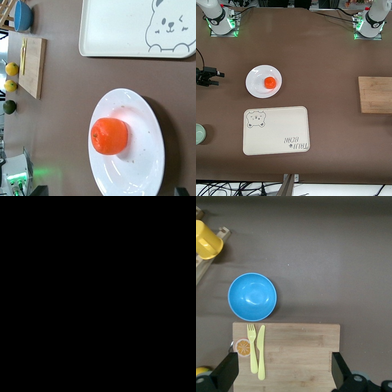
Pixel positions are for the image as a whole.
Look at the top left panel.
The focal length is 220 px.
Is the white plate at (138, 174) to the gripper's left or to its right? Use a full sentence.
With respect to the fingers, the white plate at (138, 174) is located on the right.

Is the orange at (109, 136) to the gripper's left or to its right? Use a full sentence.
With respect to the fingers, the orange at (109, 136) is located on the left.

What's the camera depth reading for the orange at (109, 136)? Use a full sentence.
Relative to the camera, the orange at (109, 136) sits at a depth of 0.395 m.

